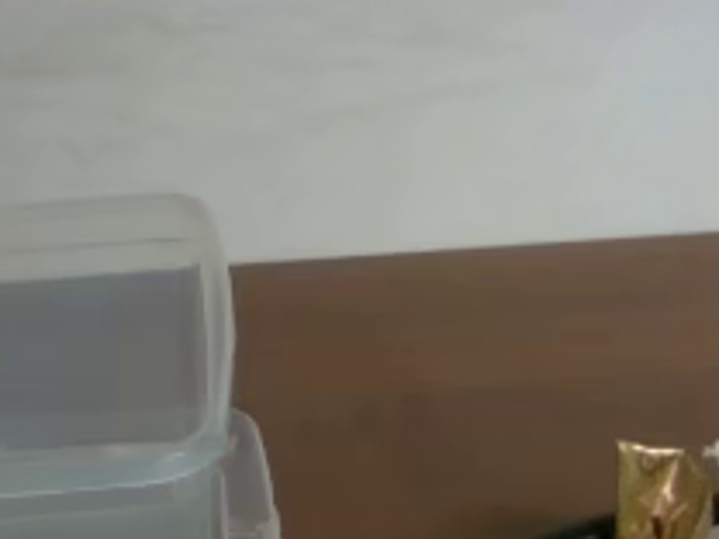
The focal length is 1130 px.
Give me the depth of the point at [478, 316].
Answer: Roughly 552mm
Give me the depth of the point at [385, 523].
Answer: Roughly 400mm
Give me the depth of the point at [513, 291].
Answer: Roughly 575mm
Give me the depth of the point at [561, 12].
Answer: Roughly 575mm
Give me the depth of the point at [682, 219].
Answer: Roughly 632mm
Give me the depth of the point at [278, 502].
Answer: Roughly 414mm
